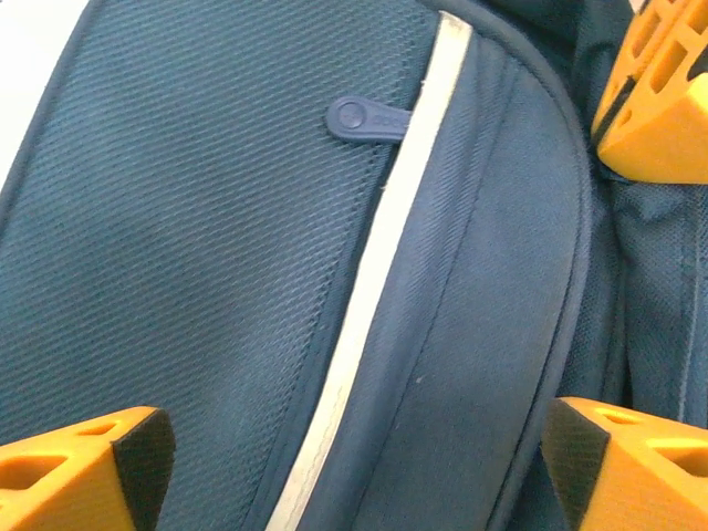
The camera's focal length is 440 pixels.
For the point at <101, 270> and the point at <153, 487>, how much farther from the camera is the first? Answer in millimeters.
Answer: Close to 33 mm.
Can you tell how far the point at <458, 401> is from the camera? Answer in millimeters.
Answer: Roughly 117 mm from the viewpoint.
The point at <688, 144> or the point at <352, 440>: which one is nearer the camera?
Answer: That's the point at <688, 144>.
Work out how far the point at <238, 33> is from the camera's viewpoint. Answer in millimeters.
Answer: The camera is 126 mm from the point at <238, 33>.
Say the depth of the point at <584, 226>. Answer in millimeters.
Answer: Roughly 113 mm from the viewpoint.
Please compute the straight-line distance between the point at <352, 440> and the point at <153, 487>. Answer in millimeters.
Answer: 48 mm
